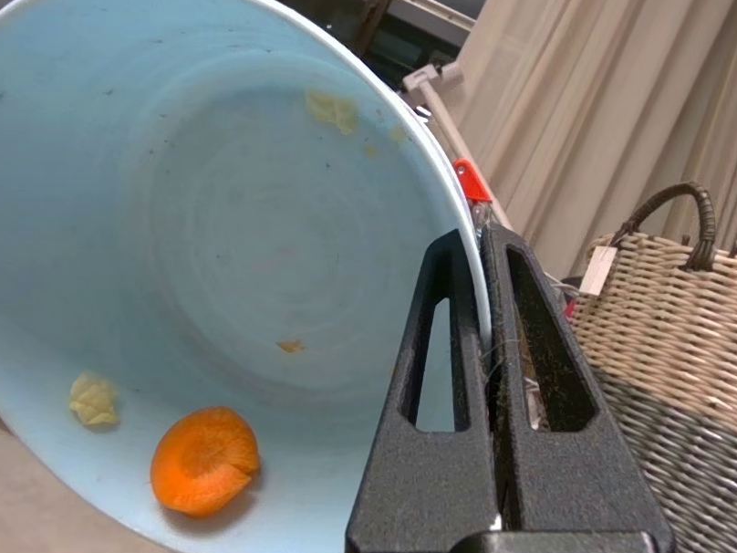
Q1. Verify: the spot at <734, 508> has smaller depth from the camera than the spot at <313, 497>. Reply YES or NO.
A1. NO.

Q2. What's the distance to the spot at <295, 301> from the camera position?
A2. 248 millimetres.

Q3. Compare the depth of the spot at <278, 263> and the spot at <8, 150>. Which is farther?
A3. The spot at <278, 263>.

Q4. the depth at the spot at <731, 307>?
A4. 455 millimetres.

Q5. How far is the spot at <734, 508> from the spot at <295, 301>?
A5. 416 millimetres.

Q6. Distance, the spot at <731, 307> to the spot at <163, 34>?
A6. 459 millimetres.

